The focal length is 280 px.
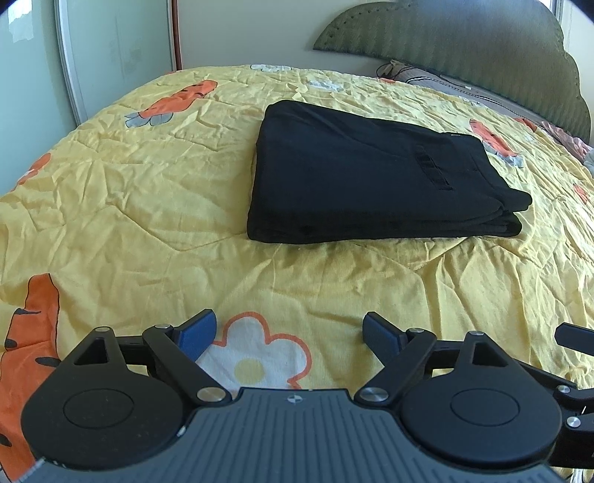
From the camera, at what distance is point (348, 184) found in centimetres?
20.7

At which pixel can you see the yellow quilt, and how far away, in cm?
(149, 208), 21.4 cm

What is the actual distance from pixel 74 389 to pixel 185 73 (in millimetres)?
731

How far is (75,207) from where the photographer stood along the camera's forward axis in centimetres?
21.1

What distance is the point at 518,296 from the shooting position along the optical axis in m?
0.174

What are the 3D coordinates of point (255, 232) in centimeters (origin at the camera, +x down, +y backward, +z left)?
(-1.2, -19.0, 2.6)

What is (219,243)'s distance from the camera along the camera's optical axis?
0.635 ft

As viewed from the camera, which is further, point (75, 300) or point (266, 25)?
point (266, 25)

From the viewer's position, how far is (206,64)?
1215 mm

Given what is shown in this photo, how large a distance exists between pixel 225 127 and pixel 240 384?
0.302 m

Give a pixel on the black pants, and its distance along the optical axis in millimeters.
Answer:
(371, 175), 222 millimeters

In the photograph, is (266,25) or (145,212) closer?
(145,212)

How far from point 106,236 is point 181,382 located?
184 mm

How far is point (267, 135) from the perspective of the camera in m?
0.256

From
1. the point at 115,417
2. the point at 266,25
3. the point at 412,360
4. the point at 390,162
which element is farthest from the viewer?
the point at 266,25

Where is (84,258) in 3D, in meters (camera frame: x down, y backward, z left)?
(0.007, -0.173, 0.165)

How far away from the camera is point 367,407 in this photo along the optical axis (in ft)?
0.190

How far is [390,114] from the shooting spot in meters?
0.400

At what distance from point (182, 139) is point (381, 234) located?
0.838 feet
